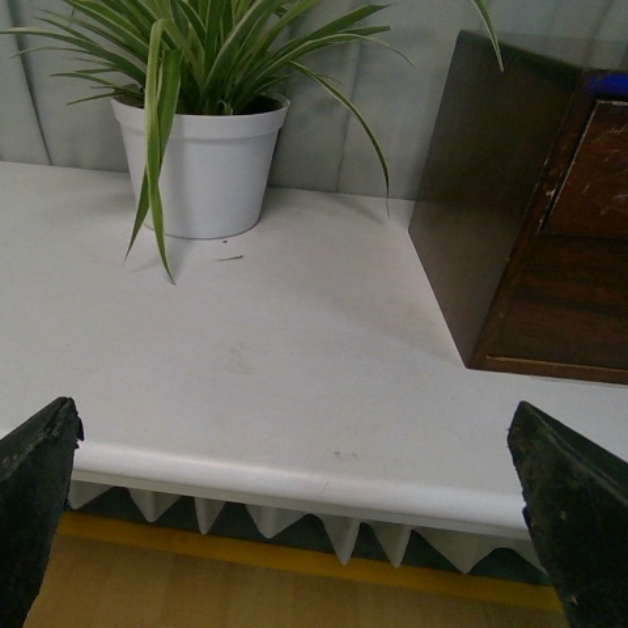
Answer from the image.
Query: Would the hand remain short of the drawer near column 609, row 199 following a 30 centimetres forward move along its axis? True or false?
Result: false
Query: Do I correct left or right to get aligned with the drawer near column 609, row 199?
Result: right
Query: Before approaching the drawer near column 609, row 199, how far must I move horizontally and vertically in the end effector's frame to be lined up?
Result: 21.3 centimetres to the right, 2.5 centimetres down
